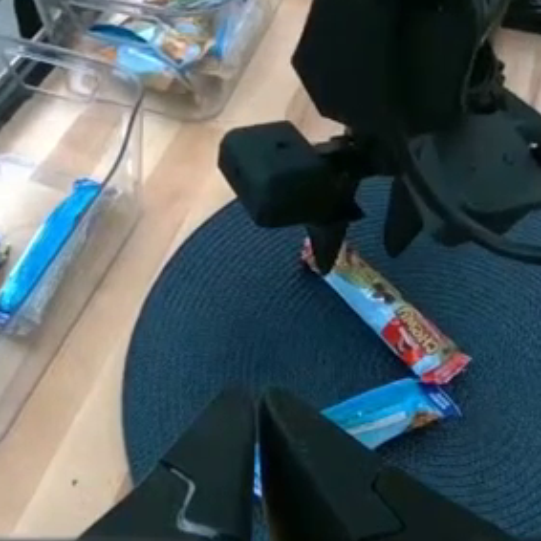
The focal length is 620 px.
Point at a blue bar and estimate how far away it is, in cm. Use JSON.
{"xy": [390, 413], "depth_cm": 34.5}
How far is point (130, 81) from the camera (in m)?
0.534
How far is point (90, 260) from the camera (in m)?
0.439
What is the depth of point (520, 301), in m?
0.410
